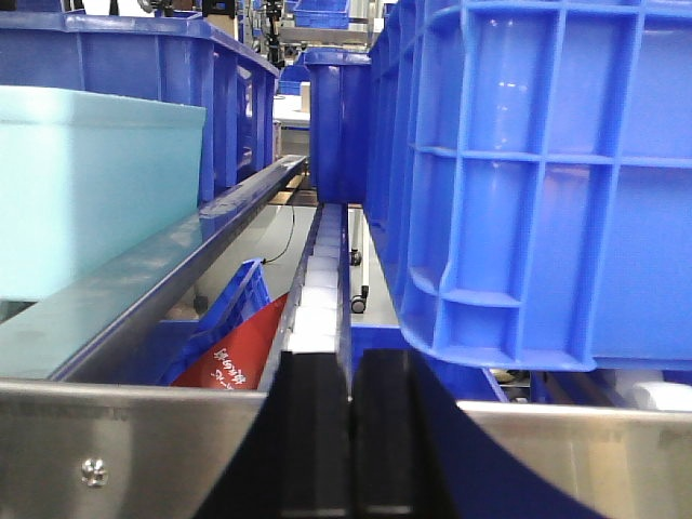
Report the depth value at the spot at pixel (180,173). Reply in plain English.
Approximately 45.7 centimetres.
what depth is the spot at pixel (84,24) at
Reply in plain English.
Maybe 43.8 centimetres.
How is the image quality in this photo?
The scene is brightly lit and mostly clear, though the dark shapes at the bottom centre are blurry.
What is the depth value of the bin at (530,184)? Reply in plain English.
19.4 centimetres from the camera.
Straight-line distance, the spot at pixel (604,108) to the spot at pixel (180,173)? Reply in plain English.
They're about 35.4 centimetres apart.
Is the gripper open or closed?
It looks closed.
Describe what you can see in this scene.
Blue plastic bins and a pale teal bin stand on either side of a metal frame with a row of white rollers running into the background. A red item with white markings is visible low down between the metal rails. A metal bar crosses the front, with dark gripper fingers at the bottom centre.
